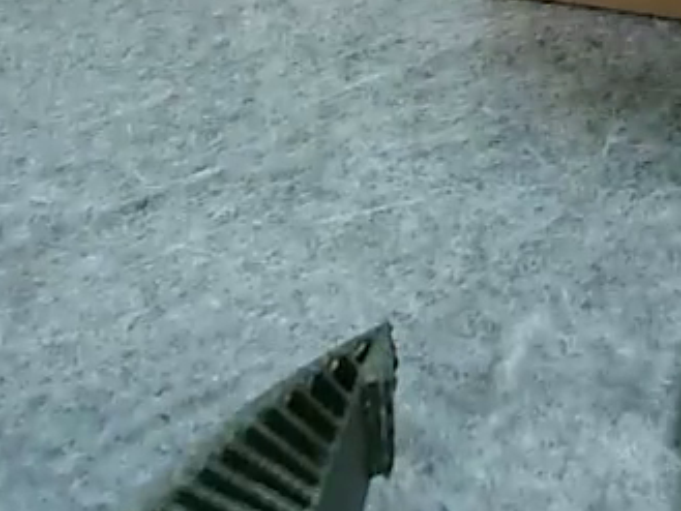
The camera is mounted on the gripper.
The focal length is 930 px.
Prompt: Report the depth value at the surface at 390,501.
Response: 169 millimetres

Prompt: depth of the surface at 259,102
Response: 215 millimetres

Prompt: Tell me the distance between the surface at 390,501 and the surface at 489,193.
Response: 66 millimetres

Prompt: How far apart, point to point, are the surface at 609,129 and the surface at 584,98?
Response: 10 millimetres

